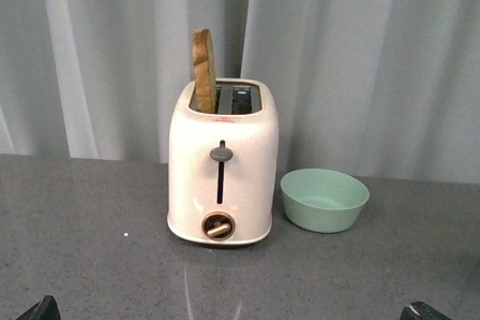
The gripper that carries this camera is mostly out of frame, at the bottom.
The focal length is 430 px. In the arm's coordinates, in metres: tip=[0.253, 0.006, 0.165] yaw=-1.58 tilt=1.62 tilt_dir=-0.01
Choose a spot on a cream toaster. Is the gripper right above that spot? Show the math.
Cream toaster: at (223, 153)
Going straight down, the gripper lands: below the picture
Gap right in the picture ~ 0.030 m
Gap up in the picture ~ 0.352 m
Picture right, in the arm's axes = (cos(yaw), sin(yaw)) = (cos(-1.58), sin(-1.58)) = (-0.009, -1.000)
Picture up, in the arm's axes = (-sin(yaw), cos(yaw)) = (1.000, -0.009)
Move = gap right * picture right + gap up * picture up = 0.030 * (-0.009, -1.000) + 0.352 * (1.000, -0.009) = (0.352, -0.033) m
Goal = tip + move = (0.253, 0.006) + (0.352, -0.033) = (0.605, -0.027) m
Distance to move = sqrt(0.352**2 + (-0.033)**2) = 0.354 m
Lined up (within 0.02 m)? 0.354 >= 0.02, so no
